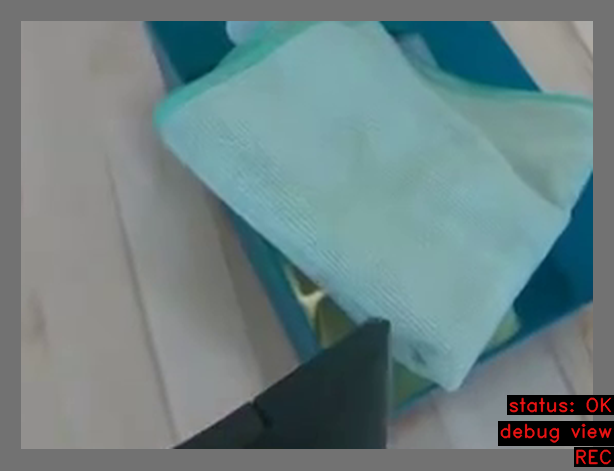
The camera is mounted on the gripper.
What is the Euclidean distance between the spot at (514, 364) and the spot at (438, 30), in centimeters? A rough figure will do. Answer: Approx. 22 centimetres.
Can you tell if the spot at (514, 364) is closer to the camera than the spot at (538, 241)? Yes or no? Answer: No.
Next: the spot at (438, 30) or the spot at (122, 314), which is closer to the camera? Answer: The spot at (122, 314).
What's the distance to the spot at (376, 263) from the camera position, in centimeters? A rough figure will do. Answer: Approx. 28 centimetres.
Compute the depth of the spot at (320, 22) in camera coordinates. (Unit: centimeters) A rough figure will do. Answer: Approx. 32 centimetres.
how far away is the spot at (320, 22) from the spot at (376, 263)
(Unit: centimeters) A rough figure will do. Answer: Approx. 12 centimetres.
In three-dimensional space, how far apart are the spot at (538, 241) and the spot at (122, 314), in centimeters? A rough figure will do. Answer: Approx. 21 centimetres.
